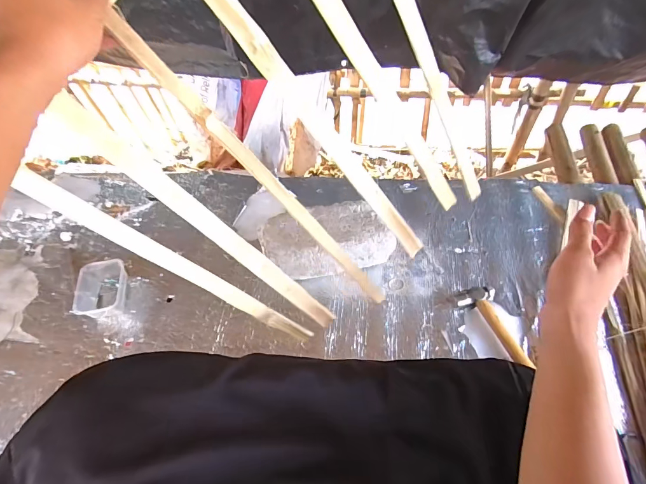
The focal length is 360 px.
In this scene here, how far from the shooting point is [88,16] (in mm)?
272

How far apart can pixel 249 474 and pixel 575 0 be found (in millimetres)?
1139

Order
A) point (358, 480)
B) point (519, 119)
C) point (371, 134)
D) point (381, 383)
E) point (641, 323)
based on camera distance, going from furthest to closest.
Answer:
point (371, 134) → point (519, 119) → point (641, 323) → point (381, 383) → point (358, 480)

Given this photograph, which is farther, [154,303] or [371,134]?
[371,134]

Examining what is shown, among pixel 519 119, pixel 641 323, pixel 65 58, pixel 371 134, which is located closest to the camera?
pixel 65 58

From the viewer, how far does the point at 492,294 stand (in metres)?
0.656

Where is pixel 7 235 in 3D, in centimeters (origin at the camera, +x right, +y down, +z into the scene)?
(-68.3, -1.4, 77.9)

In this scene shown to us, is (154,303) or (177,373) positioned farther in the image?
(154,303)

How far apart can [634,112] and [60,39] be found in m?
1.649

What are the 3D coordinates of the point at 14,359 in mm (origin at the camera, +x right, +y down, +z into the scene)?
(-556, 212, 647)

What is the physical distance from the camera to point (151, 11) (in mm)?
980

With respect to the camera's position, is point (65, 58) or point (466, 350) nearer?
point (65, 58)

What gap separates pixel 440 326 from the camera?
0.641 m

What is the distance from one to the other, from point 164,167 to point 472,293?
145.9cm

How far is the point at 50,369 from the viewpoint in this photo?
2.080ft

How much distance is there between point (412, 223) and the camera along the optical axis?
0.763 metres

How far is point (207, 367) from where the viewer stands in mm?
436

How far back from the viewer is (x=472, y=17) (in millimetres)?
891

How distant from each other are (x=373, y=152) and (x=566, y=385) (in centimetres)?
134.5

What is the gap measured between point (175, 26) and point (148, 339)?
0.858m

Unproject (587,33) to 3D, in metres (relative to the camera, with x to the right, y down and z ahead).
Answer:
(0.656, -0.517, 0.889)

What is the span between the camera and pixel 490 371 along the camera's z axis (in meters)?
0.411

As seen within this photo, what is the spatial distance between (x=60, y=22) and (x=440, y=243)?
65.8 centimetres
